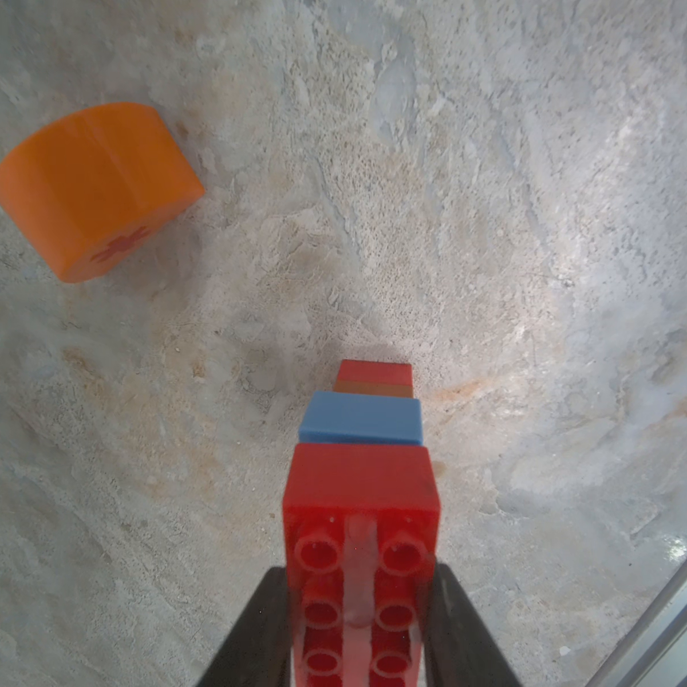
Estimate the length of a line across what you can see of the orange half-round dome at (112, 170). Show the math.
Actual span ≈ 5.5 cm
Edge pixels: (24, 236), (168, 129)
Apparent span = sqrt((168 - 24)^2 + (236 - 129)^2) = 179 px
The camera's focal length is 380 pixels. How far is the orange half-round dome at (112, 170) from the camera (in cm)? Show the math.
Distance from the camera = focal length * actual span / apparent span = 380 * 5.5 / 179 = 11.7 cm
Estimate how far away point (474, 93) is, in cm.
12.4
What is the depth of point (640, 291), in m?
0.14
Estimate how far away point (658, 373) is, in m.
0.16
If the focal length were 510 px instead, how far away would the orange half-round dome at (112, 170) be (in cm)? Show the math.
Distance from the camera = focal length * actual span / apparent span = 510 * 5.5 / 179 = 15.7 cm
